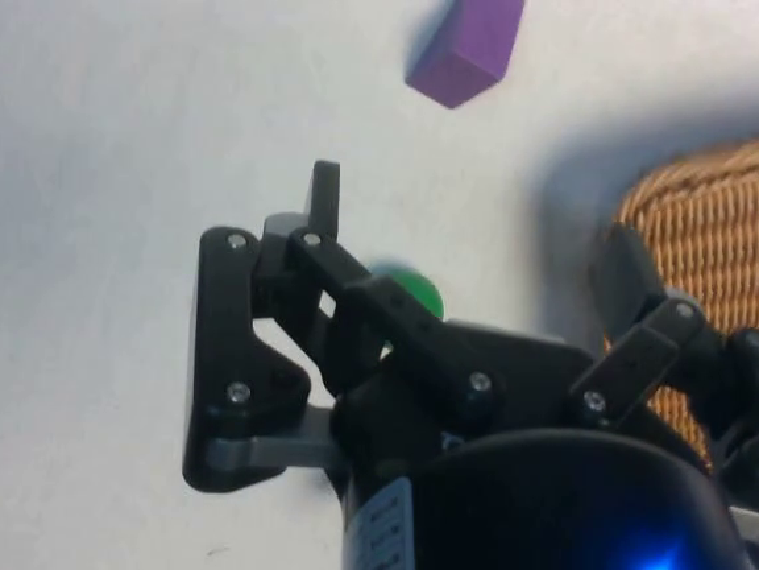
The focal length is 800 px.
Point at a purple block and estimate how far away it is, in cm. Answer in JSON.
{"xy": [469, 45], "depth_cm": 33.5}
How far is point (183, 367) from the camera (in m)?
0.458
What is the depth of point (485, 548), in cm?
10.6
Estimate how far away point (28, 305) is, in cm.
41.9
